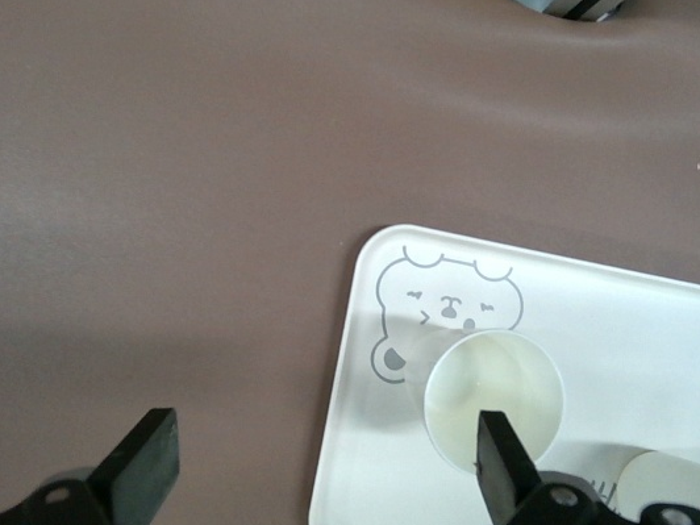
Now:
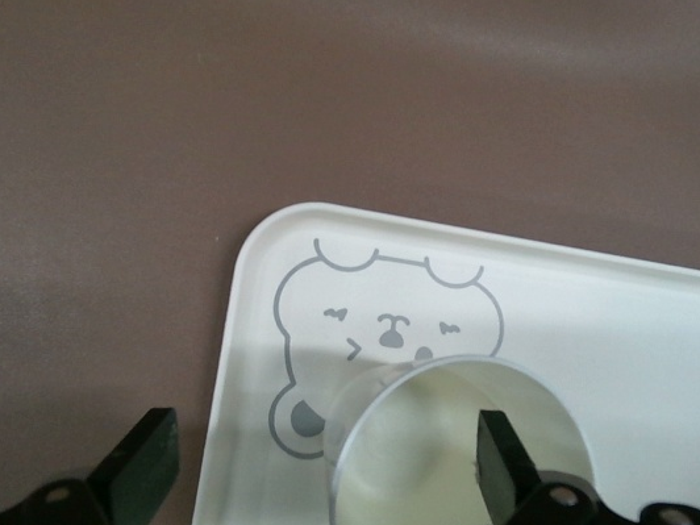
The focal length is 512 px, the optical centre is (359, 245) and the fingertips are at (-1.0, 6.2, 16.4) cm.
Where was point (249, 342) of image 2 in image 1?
[361, 310]
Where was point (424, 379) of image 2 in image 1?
[469, 343]
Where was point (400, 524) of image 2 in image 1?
[449, 425]
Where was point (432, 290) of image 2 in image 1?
[477, 282]
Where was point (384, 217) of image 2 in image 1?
[451, 235]
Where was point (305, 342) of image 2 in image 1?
[395, 311]
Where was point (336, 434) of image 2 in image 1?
[412, 370]
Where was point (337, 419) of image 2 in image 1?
[413, 360]
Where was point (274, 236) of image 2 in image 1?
[378, 244]
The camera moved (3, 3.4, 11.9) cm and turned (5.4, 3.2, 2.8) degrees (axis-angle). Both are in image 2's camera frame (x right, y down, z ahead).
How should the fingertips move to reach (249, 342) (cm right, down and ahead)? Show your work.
Same point in image 1: (361, 310)
Lens distortion: small
With the camera's turn undone = (361, 310) rotated by (-5.4, -3.2, -2.8) degrees = (337, 360)
Parallax in x = 337 - 249 = 88 px
Pixels from centre = 337 - 359 = -22 px
Depth = (focal length * move right - pixels from centre * move ahead) / parallax = (512 * 3 - (-22) * 11.9) / 88 = (1536 - (-261.8)) / 88 = 1797.8 / 88 = 20.4 cm
Right of the camera = (x - centre x) * depth / focal length = (249 - 359) * 20.4 / 512 = -4.4 cm
Down from the camera = (y - centre y) * depth / focal length = (342 - 245) * 20.4 / 512 = 3.9 cm
From the fingertips = (right, down, depth) - fingertips = (-4.4, 3.9, 20.4) - (-1.0, 6.2, 16.4) = (-3.4, -2.3, 4.0) cm
Between the fingers? no
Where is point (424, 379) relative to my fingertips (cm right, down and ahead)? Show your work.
Same point in image 1: (469, 343)
Lens distortion: small
With the camera's turn undone = (469, 343) rotated by (-5.4, -3.2, -2.8) degrees = (447, 388)
Parallax in x = 447 - 424 = 23 px
Pixels from centre = 447 - 359 = 88 px
Depth = (focal length * move right - pixels from centre * move ahead) / parallax = (512 * 3 - 88 * 11.9) / 23 = (1536 - 1047.2) / 23 = 488.8 / 23 = 21.3 cm
Right of the camera = (x - centre x) * depth / focal length = (424 - 359) * 21.3 / 512 = 2.7 cm
Down from the camera = (y - centre y) * depth / focal length = (379 - 245) * 21.3 / 512 = 5.6 cm
From the fingertips = (right, down, depth) - fingertips = (2.7, 5.6, 21.3) - (-1.0, 6.2, 16.4) = (3.7, -0.6, 4.9) cm
Between the fingers? no
